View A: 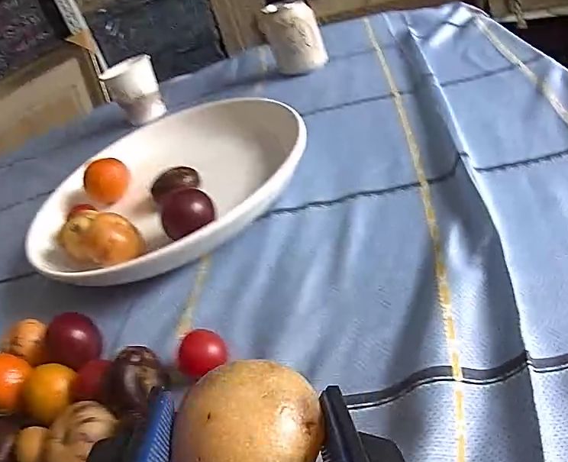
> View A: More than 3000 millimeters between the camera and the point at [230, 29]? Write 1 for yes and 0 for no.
0
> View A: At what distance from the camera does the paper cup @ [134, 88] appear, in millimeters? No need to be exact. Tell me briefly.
Somewhere near 584 millimeters.
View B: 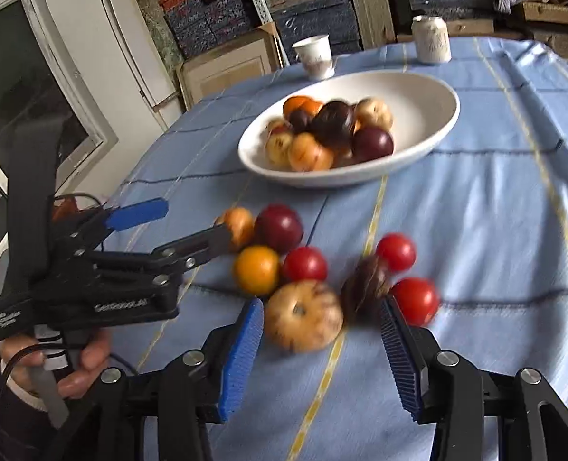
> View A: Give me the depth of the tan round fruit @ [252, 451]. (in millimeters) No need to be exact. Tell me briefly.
107 millimeters.
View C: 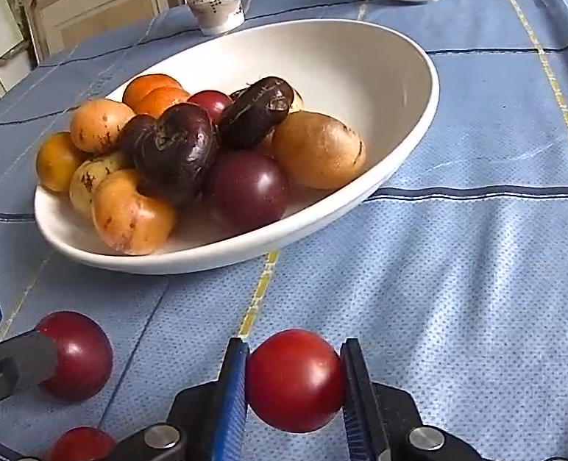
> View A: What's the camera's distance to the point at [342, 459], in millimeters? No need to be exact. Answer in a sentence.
I'd say 92 millimeters.
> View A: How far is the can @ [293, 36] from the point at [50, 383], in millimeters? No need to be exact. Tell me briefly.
Roughly 467 millimeters.
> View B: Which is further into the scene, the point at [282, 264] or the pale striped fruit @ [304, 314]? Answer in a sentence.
The point at [282, 264] is the farther one.
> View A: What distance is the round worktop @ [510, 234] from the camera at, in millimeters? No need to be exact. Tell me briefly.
About 256 millimeters from the camera.
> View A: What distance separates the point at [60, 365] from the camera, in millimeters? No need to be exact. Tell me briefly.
Approximately 242 millimeters.
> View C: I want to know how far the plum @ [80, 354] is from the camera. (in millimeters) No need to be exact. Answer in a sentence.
The depth is 168 millimeters.
